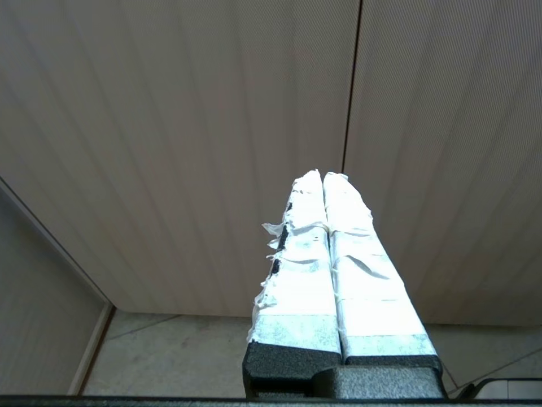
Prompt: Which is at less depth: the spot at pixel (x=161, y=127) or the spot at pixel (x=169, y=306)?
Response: The spot at pixel (x=161, y=127).

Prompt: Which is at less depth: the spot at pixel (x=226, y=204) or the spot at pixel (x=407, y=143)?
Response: The spot at pixel (x=407, y=143).

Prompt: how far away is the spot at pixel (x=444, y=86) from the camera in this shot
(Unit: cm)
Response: 31.8 centimetres.

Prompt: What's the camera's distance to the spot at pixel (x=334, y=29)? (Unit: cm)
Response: 28.9 centimetres.

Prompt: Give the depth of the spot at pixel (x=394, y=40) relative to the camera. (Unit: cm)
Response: 29.1 centimetres.

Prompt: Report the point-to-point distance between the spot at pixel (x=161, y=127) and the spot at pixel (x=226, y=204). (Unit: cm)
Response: 12.9 centimetres.

